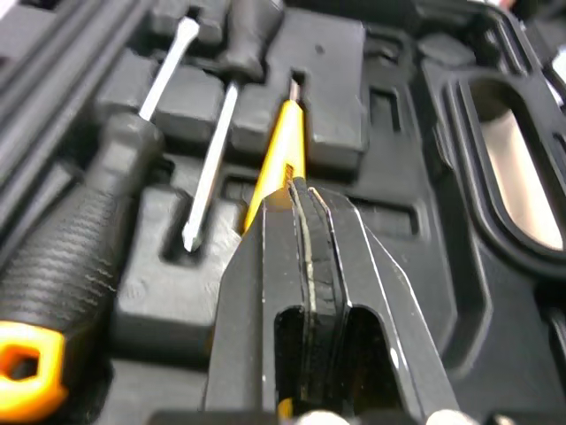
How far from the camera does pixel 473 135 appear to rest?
12.7cm

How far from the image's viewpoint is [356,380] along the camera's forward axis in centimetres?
6.1

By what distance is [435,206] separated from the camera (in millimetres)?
131

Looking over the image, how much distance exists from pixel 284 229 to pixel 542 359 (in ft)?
0.291

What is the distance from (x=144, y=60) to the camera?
0.135 m

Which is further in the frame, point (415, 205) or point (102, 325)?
point (415, 205)

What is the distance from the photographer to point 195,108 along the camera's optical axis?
0.125 meters

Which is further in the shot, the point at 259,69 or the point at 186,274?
the point at 259,69

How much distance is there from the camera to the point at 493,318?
0.099 meters

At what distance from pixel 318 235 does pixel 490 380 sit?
68mm

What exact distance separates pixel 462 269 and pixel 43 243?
122mm

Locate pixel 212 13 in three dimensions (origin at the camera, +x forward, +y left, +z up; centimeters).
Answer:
(16.1, 3.3, 9.2)

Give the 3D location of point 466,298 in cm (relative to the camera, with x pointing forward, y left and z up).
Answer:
(10.7, -5.7, -2.7)

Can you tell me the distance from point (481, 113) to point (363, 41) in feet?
0.217

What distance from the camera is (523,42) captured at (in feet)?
0.554

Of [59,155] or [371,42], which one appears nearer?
[59,155]

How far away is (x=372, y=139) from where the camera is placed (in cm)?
14.7

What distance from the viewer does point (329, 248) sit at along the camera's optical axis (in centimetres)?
6.4

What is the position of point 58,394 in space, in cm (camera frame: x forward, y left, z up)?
(7.3, 4.8, -3.9)

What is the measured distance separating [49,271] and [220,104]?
0.258 ft

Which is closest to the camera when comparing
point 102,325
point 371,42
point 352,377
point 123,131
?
point 352,377

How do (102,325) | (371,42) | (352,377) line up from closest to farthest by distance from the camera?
1. (352,377)
2. (102,325)
3. (371,42)

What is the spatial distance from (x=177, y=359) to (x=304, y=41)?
14.1cm
